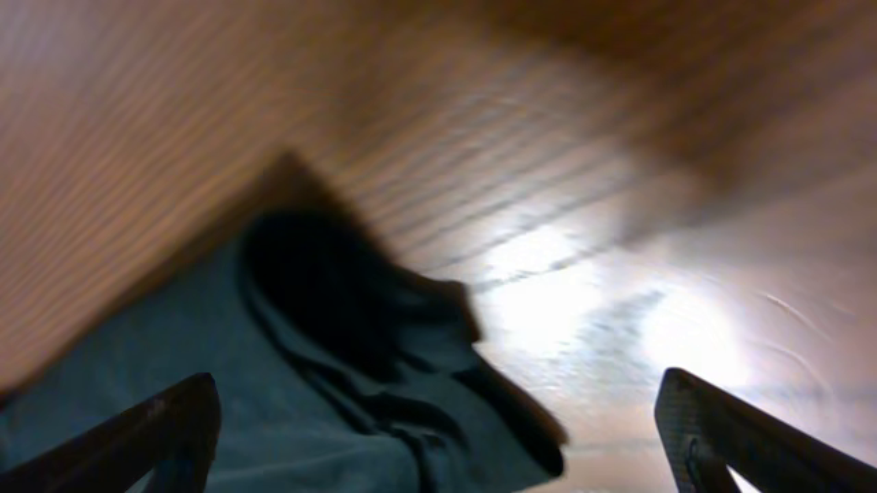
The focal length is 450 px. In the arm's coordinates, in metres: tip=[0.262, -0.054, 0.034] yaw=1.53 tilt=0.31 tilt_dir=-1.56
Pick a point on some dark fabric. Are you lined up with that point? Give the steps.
Dark fabric: pixel (370, 408)
Spot straight below the gripper: (484, 292)
Gap right in the picture ≈ -0.040 m
Gap up in the picture ≈ -0.056 m
Picture right, in the arm's axes = (cos(yaw), sin(yaw)) = (cos(1.53), sin(1.53)) = (0.041, 0.999)
Picture up, in the arm's axes = (-sin(yaw), cos(yaw)) = (-0.999, 0.041)
Move = gap right × picture right + gap up × picture up = -0.040 × (0.041, 0.999) + (-0.056) × (-0.999, 0.041) = (0.054, -0.042) m
New position = tip + move = (0.262, -0.054) + (0.054, -0.042) = (0.316, -0.096) m
Distance to move = √(0.054² + (-0.042)²) = 0.068 m
Lined up (within 0.02 m)? 0.068 ≥ 0.02, so no
